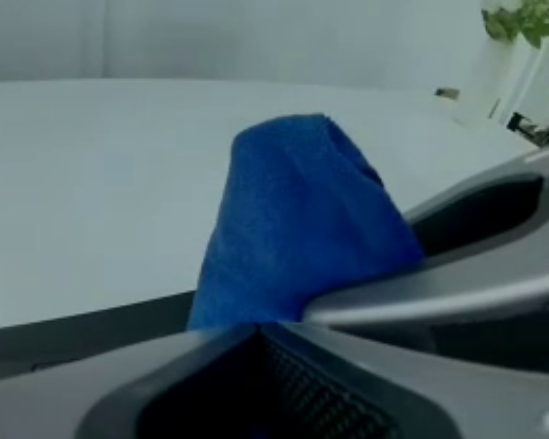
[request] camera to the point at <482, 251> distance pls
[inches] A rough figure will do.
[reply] Roughly 3 in from the viewpoint.
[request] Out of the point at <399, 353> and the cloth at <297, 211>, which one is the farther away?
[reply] The cloth at <297, 211> is further away.
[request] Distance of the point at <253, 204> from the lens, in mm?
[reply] Somewhere near 95 mm.
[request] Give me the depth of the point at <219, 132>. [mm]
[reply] I'd say 337 mm.
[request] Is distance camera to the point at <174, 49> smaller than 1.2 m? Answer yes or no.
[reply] yes
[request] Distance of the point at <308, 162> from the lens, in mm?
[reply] That's 94 mm.
